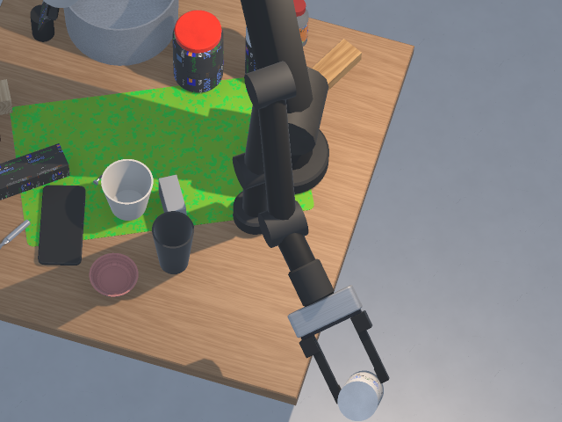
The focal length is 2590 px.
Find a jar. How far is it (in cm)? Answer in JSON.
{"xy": [198, 51], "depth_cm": 428.3}
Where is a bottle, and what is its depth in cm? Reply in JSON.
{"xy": [360, 396], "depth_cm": 385.1}
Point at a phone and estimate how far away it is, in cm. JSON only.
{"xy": [61, 225], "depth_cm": 425.8}
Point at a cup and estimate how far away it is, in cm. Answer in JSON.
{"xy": [127, 188], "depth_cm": 429.6}
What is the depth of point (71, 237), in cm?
424.8
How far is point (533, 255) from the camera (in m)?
4.943
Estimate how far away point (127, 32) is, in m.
4.326
